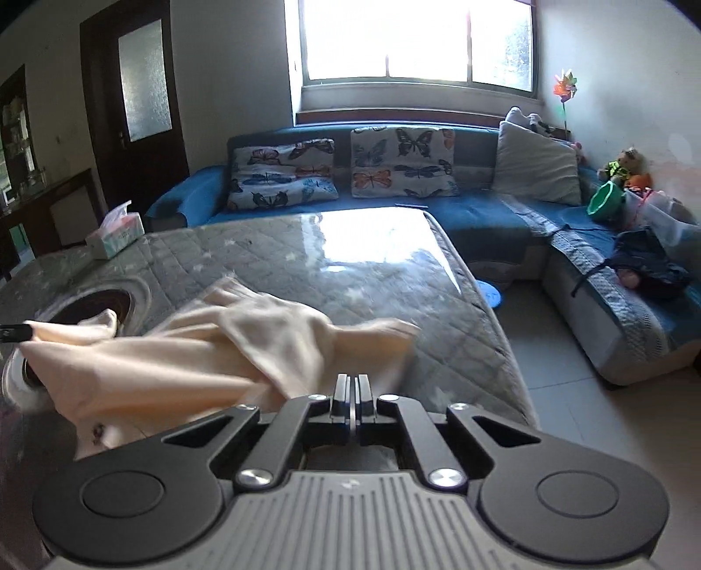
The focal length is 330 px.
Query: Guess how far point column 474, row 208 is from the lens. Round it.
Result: Roughly 1.51 metres
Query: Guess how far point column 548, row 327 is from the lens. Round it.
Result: Roughly 1.29 metres
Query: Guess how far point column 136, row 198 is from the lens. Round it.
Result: Roughly 2.11 metres
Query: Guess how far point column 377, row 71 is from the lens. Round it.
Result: Roughly 2.16 metres
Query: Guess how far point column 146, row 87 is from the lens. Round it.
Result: Roughly 1.80 metres
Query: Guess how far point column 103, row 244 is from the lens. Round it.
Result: Roughly 0.53 metres
